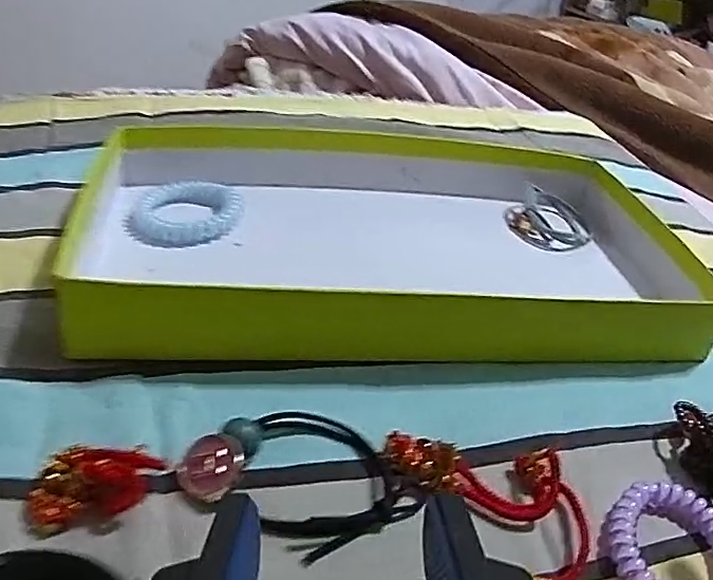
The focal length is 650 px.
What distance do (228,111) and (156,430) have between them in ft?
0.96

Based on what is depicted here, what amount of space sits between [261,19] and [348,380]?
4.692ft

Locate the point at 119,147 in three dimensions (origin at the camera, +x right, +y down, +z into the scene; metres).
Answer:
(-0.120, -0.075, 0.312)

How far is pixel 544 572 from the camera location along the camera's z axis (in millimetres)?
171

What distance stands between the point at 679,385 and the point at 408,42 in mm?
548

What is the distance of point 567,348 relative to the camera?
0.25m

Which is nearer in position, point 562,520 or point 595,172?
point 562,520

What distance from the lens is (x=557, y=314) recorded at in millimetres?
236

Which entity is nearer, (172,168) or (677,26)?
(172,168)

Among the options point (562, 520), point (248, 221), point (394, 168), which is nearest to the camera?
point (562, 520)

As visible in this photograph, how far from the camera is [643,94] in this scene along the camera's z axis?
714 millimetres

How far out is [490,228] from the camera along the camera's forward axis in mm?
340

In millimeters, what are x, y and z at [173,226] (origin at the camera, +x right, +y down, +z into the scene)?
(-81, -29, 282)

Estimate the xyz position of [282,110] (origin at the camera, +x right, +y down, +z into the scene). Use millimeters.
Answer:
(-51, -127, 445)

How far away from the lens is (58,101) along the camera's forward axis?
42.7 cm

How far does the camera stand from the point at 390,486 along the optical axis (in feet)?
0.61

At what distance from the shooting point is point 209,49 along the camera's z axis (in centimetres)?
140.6

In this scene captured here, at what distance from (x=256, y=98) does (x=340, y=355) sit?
29.5 cm

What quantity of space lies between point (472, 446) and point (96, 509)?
4.78 inches

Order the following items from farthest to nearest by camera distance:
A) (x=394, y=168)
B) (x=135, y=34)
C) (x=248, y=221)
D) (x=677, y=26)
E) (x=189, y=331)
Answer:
(x=677, y=26) > (x=135, y=34) > (x=394, y=168) > (x=248, y=221) > (x=189, y=331)

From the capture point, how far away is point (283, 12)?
1490mm

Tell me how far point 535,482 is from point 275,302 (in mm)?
103

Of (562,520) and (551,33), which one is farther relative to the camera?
(551,33)
